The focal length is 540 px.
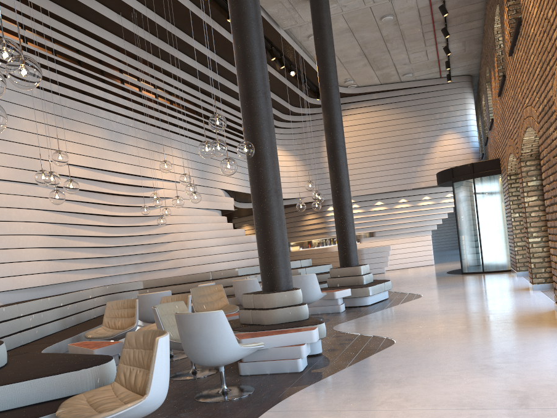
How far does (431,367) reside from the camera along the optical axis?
15.4 feet

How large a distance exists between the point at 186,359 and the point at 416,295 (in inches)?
222

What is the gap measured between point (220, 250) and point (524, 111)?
647 centimetres

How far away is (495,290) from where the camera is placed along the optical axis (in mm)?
9832

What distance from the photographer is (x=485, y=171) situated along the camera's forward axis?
537 inches

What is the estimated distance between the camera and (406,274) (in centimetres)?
1634

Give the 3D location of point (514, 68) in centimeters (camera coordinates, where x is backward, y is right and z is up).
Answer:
(-894, 371, 220)

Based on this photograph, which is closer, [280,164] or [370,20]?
[370,20]

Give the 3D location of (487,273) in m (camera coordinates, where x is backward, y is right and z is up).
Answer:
(-13.55, 5.21, -1.60)

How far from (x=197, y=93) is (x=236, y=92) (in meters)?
1.55

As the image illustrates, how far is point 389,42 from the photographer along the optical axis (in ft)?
47.8

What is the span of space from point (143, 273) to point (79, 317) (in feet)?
7.52

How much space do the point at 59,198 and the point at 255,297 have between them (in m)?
2.40

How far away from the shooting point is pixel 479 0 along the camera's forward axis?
1268 centimetres

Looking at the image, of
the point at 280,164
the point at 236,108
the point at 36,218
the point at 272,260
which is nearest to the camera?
the point at 272,260

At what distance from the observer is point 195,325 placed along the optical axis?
14.2 ft

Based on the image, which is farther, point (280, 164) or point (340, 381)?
point (280, 164)

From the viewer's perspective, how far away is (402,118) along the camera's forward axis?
1855cm

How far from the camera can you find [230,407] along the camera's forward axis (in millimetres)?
4140

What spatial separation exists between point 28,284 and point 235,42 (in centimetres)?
416

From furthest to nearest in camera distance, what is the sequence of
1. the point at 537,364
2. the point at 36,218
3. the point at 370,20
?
the point at 370,20
the point at 36,218
the point at 537,364

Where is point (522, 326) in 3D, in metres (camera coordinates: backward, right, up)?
(-6.09, 2.76, -1.33)
